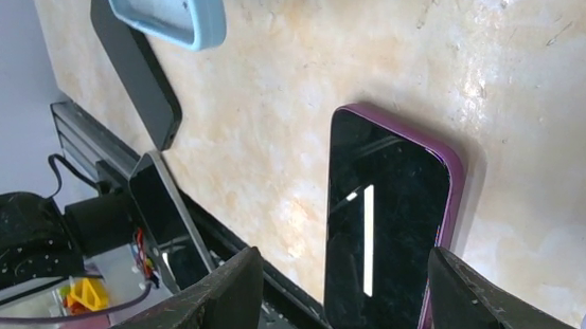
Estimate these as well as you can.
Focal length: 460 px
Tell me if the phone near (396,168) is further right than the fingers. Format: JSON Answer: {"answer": true}
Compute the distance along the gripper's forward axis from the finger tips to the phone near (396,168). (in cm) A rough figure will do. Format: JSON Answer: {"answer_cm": 5}
